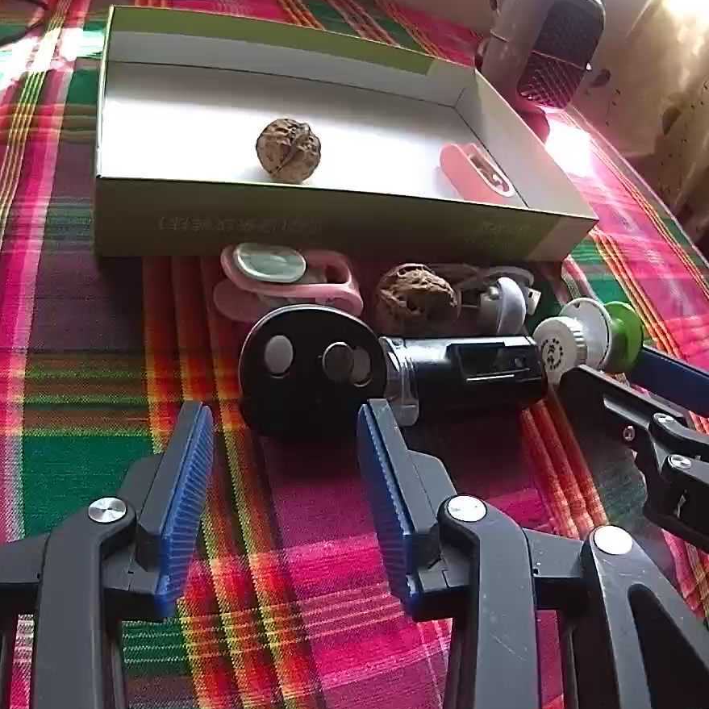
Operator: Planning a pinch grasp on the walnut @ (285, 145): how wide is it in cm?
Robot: approx. 3 cm
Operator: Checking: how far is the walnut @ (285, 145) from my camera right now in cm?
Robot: approx. 20 cm
